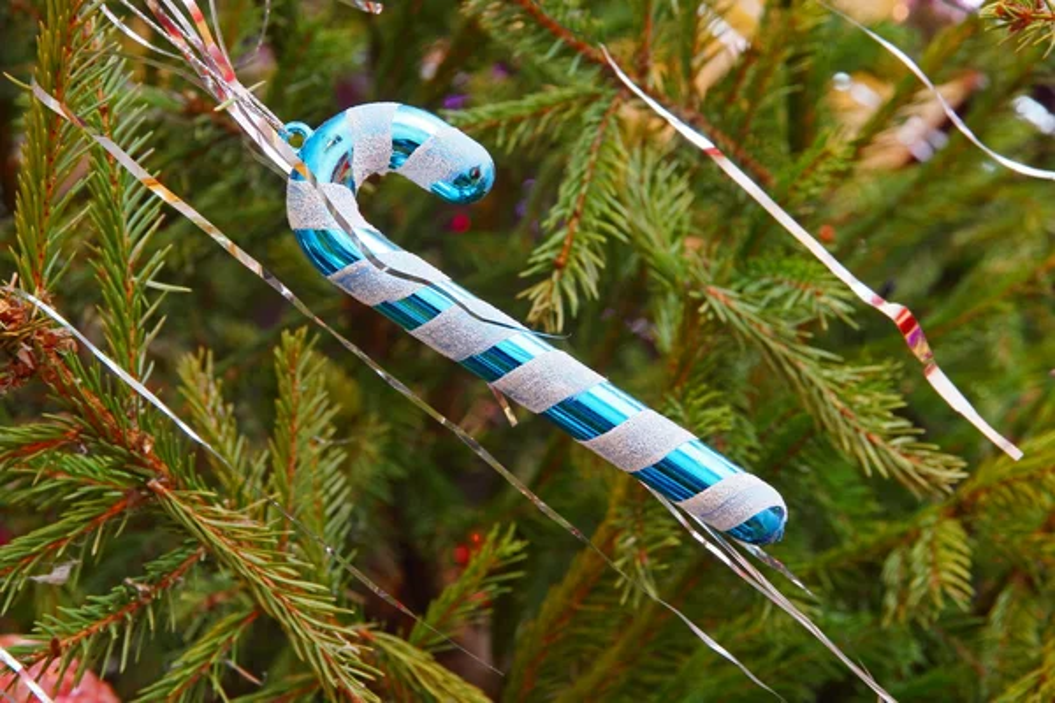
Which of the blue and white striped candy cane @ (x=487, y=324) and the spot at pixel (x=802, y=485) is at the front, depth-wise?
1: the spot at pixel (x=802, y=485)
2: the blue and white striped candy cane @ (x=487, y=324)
2
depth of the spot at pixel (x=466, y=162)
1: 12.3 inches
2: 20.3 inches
1
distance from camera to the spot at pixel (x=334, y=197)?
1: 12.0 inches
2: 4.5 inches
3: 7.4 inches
1
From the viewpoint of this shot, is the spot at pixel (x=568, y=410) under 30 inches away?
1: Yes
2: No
1
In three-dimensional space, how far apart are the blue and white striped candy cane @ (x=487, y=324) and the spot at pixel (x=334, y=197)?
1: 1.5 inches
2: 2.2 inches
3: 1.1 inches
1
